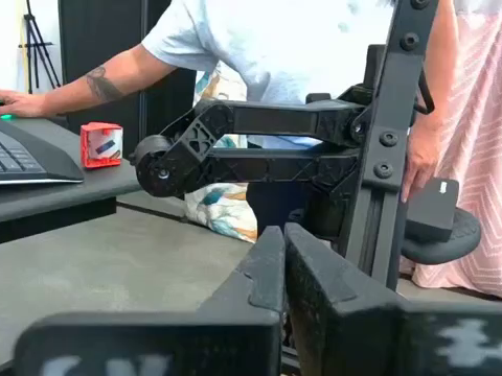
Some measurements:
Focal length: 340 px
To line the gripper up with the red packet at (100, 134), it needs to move 0.207 metres left.
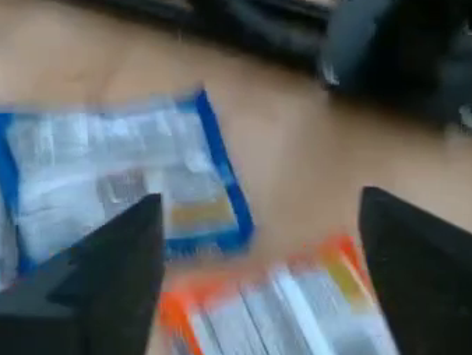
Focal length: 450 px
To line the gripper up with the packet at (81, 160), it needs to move 0.089 metres left.
